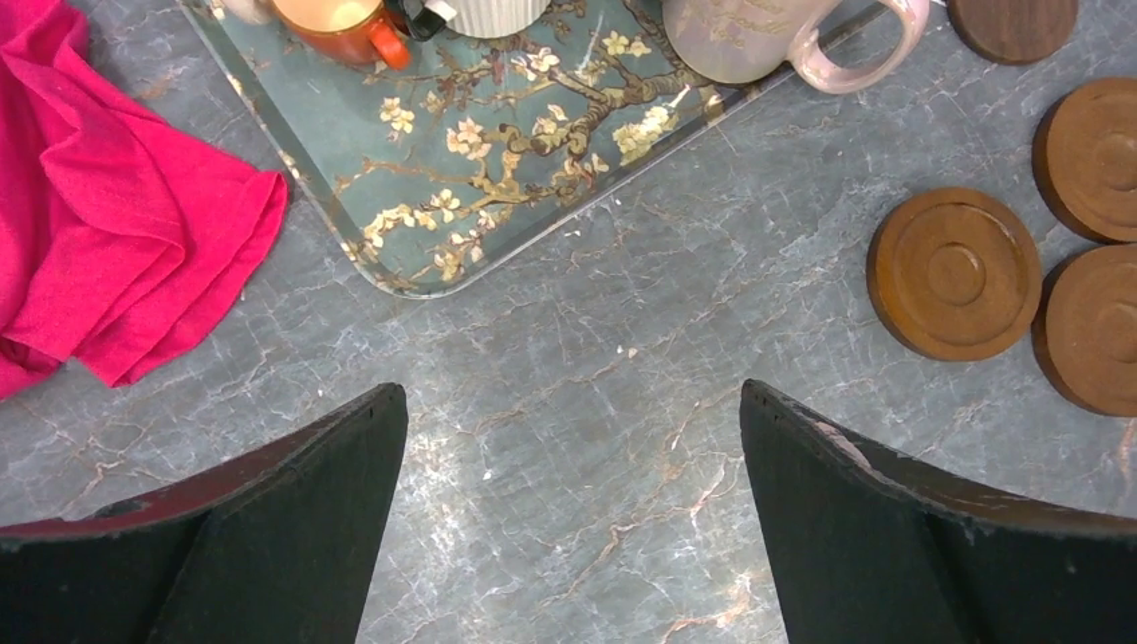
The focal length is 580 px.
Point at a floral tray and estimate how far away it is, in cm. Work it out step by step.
Location: (452, 153)
Edges: (469, 39), (469, 281)
Span in pixels = 281 − 39 = 242 px
Real span ≈ 14.6 cm
Distance = focal length × real span / span in pixels = 580 × 14.6 / 242 = 35.0 cm
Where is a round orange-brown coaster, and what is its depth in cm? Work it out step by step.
Location: (1088, 321)
Edges: (1084, 254), (1084, 407)
Span in pixels = 407 − 254 = 153 px
Real span ≈ 9.7 cm
Distance = focal length × real span / span in pixels = 580 × 9.7 / 153 = 36.8 cm
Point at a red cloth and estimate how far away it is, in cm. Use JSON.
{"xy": [140, 215], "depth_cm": 31.3}
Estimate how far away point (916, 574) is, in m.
0.072
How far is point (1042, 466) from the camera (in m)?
0.361
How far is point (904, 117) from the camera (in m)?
0.373
